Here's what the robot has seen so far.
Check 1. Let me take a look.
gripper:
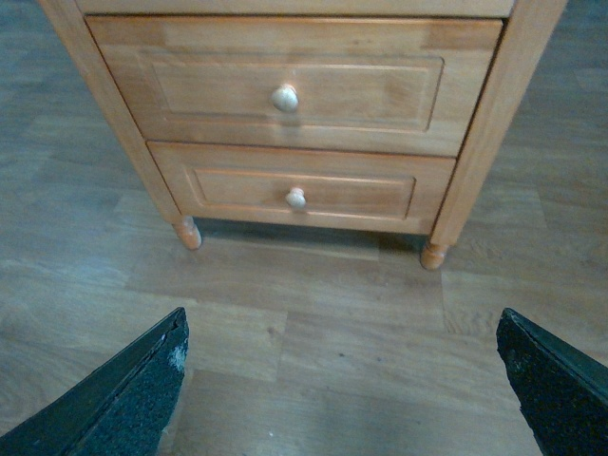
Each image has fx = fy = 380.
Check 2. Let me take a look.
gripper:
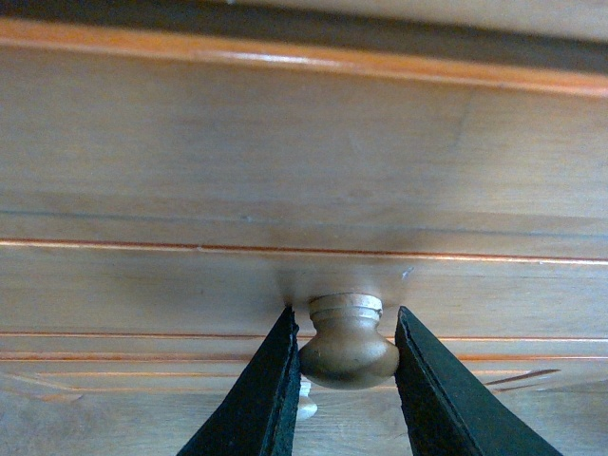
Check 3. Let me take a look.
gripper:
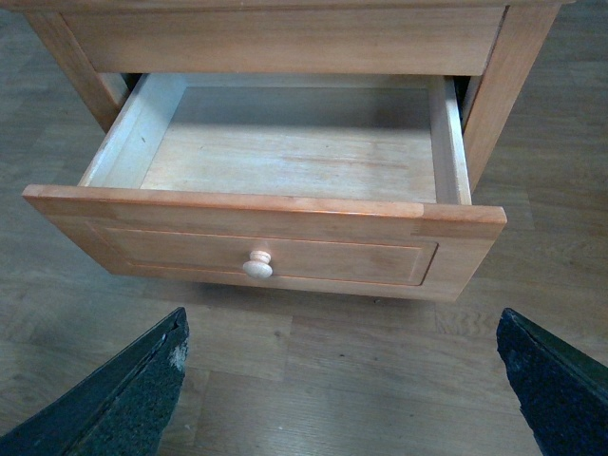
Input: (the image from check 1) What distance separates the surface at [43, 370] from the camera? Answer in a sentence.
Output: The z-distance from the camera to the surface at [43, 370] is 56.7 centimeters.
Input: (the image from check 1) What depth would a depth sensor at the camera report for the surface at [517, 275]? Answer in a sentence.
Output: Measured from the camera, the surface at [517, 275] is 61.7 centimeters away.
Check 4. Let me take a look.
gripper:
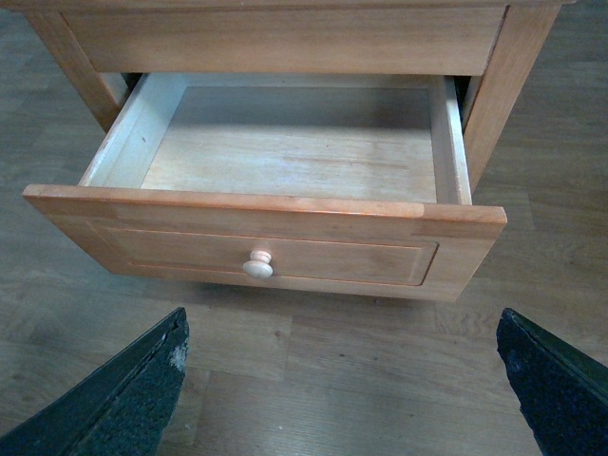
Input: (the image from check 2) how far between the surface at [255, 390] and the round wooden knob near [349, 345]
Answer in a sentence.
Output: From the surface at [255, 390] to the round wooden knob near [349, 345] it is 2.4 centimeters.
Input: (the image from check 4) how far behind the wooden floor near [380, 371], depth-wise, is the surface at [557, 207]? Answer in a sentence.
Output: Taking the wooden floor near [380, 371] as the reference, the surface at [557, 207] is farther away by 13.5 centimeters.
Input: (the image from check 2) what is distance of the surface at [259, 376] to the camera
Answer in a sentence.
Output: The z-distance from the camera to the surface at [259, 376] is 7.1 centimeters.
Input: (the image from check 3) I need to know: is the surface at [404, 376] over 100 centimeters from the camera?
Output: No.
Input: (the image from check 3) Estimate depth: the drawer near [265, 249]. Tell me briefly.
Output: The drawer near [265, 249] is at a depth of 31.9 centimeters.
